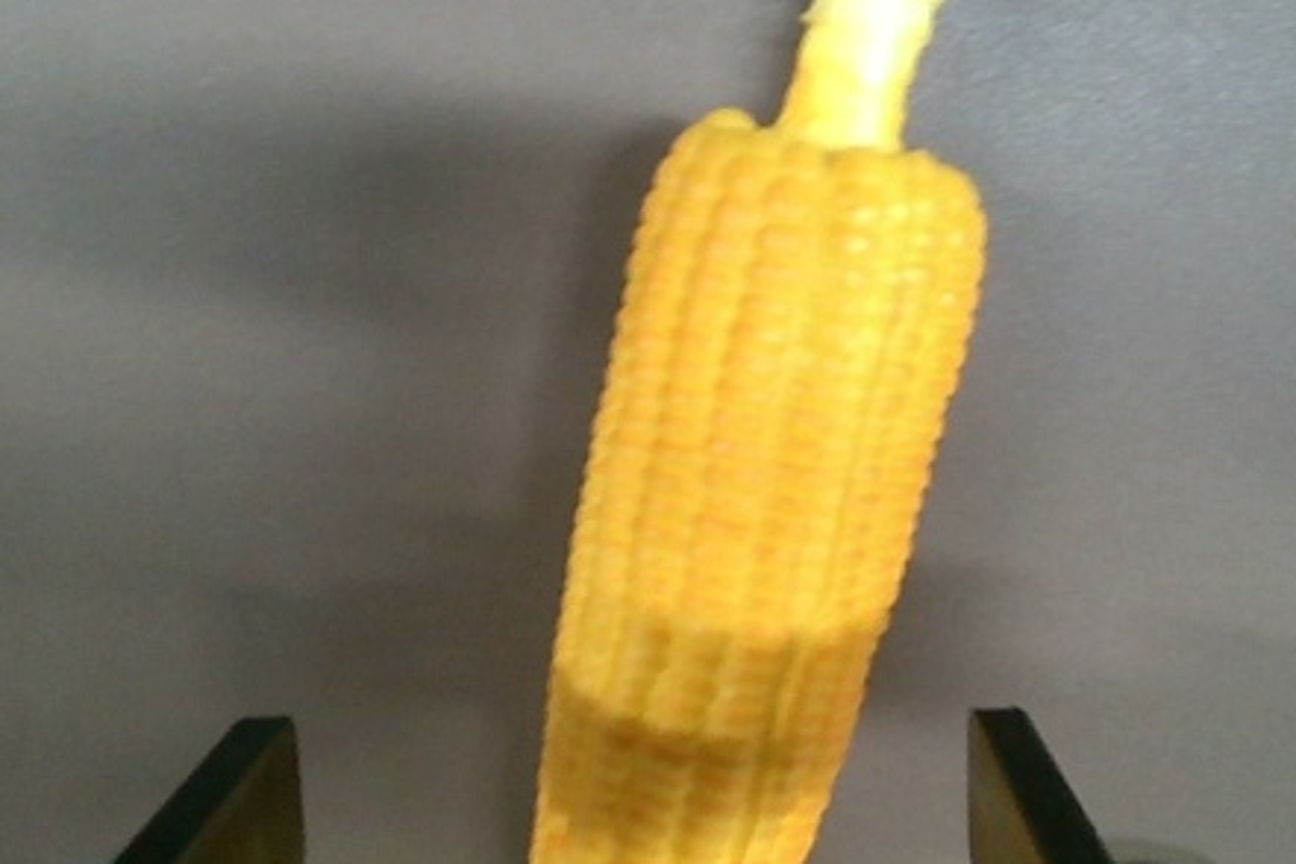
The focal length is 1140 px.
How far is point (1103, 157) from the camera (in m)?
0.184
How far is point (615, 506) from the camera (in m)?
0.159
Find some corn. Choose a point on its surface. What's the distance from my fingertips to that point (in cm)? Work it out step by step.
Where the fingertips would meet: pixel (637, 727), depth ~ 16.4 cm
Corn: pixel (800, 301), depth ~ 14.6 cm
Forward = object depth - fingertip depth = 14.6 - 16.4 = -1.8 cm
Right of the fingertips ~ 2.2 cm
Down from the fingertips ~ -6.1 cm
Straight-line distance = sqrt(forward**2 + right**2 + down**2) = sqrt((-1.8)**2 + 2.2**2 + (-6.1)**2) = 6.7 cm
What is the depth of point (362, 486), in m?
0.198
